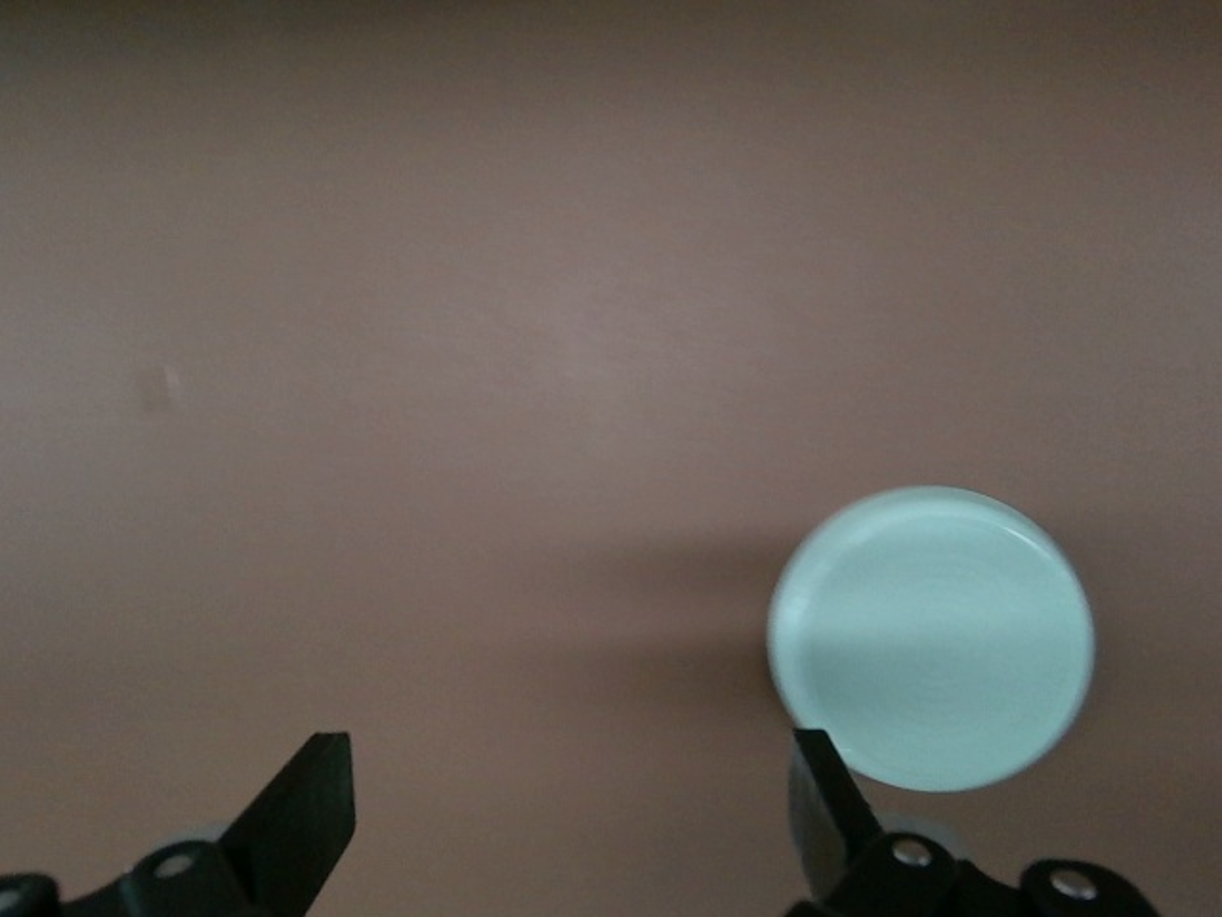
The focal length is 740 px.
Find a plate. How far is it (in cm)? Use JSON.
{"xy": [930, 635], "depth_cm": 39.8}
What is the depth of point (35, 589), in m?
0.50
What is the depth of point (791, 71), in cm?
42.4
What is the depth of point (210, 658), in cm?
48.4
